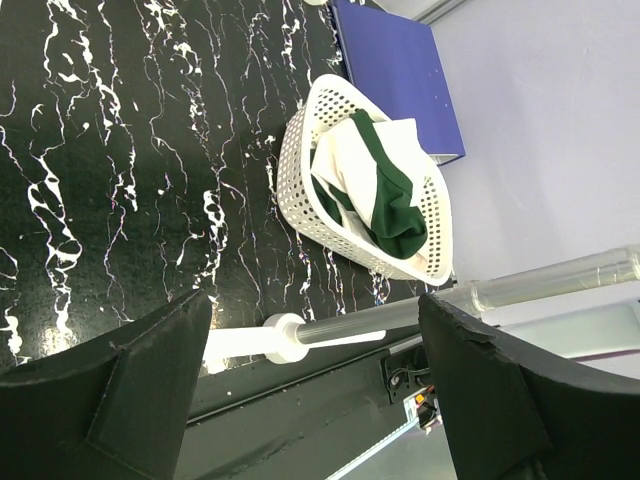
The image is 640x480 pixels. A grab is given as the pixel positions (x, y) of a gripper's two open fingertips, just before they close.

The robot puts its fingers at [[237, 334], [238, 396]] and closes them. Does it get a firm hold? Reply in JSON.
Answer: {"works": false, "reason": "finger_hits_object"}

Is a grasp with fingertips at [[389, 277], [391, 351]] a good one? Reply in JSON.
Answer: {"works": true}

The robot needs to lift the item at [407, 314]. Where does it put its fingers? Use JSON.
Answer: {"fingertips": [[385, 285], [391, 344]]}

